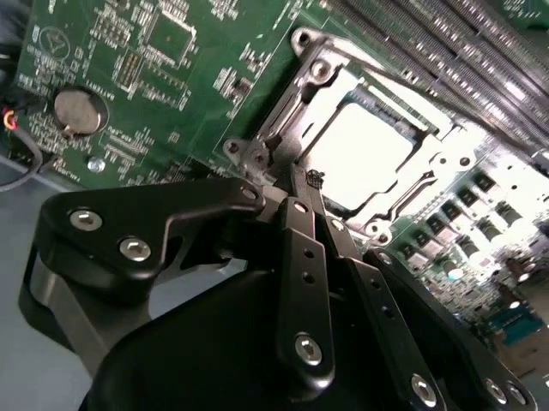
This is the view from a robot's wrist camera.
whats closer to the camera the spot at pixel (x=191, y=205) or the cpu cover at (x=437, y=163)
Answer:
The spot at pixel (x=191, y=205).
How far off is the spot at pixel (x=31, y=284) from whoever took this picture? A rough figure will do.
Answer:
About 76 mm.
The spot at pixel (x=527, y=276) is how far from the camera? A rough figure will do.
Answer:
About 182 mm.
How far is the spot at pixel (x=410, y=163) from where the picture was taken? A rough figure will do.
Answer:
About 154 mm.
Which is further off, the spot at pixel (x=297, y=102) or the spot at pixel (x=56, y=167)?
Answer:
The spot at pixel (x=56, y=167).
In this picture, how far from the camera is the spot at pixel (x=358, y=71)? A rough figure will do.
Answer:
About 137 mm.
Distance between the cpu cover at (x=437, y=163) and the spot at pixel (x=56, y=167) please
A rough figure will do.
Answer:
About 186 mm.
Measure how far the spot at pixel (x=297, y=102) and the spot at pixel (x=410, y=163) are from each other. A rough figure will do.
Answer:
About 59 mm.
